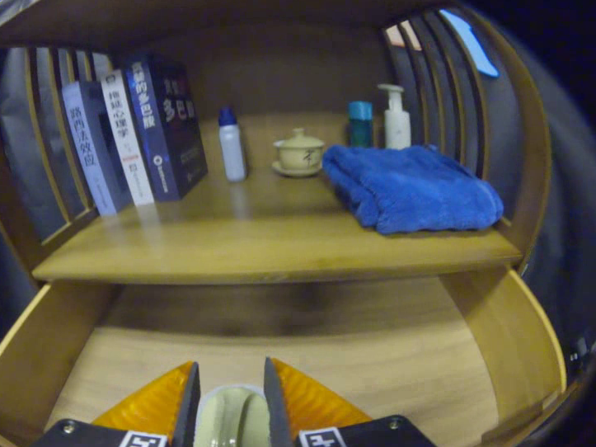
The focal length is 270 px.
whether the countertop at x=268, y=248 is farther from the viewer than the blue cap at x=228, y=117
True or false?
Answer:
False
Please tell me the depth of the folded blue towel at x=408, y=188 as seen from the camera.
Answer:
Approximately 0.23 m
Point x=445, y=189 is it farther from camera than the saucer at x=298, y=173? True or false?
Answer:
False
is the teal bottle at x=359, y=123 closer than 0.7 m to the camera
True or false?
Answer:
True
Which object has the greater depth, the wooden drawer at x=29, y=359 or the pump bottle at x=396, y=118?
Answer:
The pump bottle
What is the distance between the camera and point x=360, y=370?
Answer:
Approximately 0.22 m
